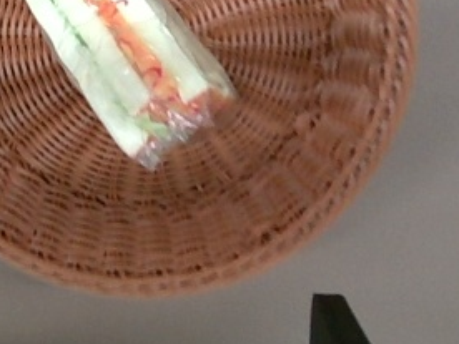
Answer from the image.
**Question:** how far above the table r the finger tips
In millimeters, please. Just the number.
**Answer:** 245

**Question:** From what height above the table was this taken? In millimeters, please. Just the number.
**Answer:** 391

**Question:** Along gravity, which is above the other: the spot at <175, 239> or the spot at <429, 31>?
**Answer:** spot at <175, 239>

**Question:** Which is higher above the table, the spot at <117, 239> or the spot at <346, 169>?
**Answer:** spot at <346, 169>

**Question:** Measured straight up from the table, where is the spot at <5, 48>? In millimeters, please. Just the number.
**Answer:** 15

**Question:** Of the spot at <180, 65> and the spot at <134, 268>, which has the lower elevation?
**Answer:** spot at <134, 268>

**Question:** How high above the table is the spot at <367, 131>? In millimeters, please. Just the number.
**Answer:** 56

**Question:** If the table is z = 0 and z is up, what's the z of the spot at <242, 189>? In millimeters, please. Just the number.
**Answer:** 18

